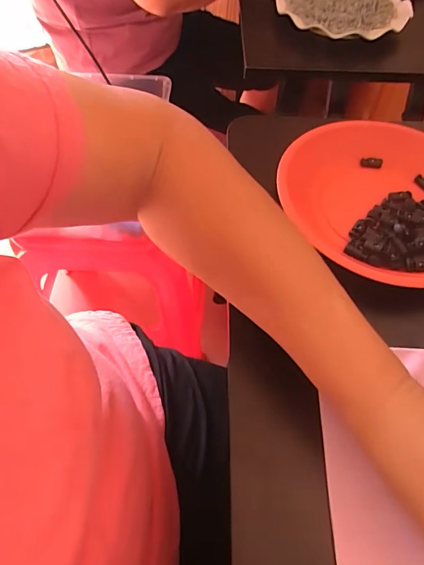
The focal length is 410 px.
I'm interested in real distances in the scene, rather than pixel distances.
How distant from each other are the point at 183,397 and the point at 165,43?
0.767 m

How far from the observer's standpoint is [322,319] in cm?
24.0

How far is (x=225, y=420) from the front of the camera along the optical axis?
1.294 ft

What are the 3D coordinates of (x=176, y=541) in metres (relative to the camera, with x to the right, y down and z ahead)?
(-0.030, 0.219, 0.358)

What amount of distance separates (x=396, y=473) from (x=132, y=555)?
7.13 inches

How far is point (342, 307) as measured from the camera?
0.810 feet

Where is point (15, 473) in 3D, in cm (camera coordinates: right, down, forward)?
(-8.3, 8.0, 17.6)

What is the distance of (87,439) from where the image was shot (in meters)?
0.209

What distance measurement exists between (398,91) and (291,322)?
450 mm

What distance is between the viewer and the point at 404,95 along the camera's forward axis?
54.0 cm

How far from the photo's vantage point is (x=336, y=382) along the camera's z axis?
236mm

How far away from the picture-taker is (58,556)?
185 mm

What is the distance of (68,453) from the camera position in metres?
0.197

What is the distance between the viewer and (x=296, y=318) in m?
0.242

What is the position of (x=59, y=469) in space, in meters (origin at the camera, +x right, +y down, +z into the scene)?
(-0.070, 0.085, 0.191)

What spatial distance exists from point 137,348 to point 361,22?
0.513m

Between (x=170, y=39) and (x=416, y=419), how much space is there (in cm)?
88.8

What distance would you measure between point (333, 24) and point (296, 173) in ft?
0.929
